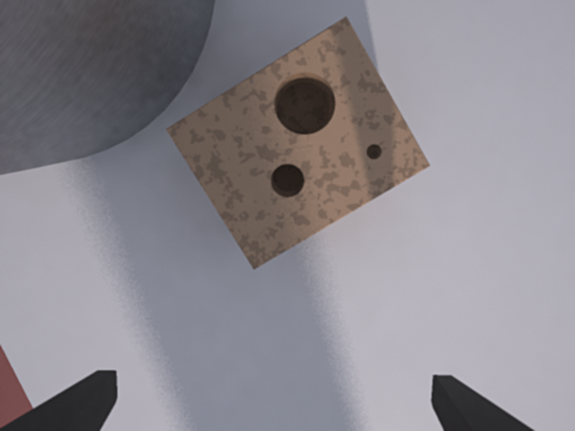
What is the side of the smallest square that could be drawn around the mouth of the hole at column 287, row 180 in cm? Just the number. 1
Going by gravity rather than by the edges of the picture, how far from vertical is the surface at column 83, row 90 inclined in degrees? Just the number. 2
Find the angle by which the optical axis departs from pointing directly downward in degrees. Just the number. 8
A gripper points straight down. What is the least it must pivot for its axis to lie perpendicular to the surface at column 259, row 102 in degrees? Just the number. 0
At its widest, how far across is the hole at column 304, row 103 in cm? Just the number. 2
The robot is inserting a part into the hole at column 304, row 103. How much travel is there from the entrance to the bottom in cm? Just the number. 3
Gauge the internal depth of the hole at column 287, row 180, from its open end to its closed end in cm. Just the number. 2
